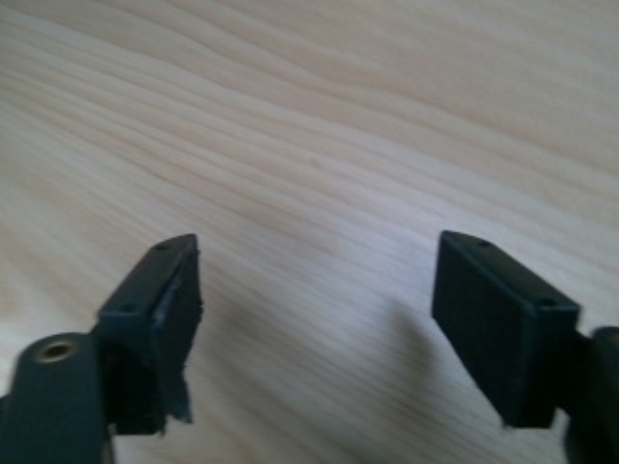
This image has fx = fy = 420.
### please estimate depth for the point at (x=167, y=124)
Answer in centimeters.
14.4 cm

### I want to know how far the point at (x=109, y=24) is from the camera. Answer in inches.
6.6 in

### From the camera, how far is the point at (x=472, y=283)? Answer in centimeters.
8.2 cm

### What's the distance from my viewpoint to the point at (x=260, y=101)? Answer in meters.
0.151 m

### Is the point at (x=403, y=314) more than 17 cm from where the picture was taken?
No

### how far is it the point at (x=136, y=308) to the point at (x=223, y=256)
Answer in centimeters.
5.8 cm

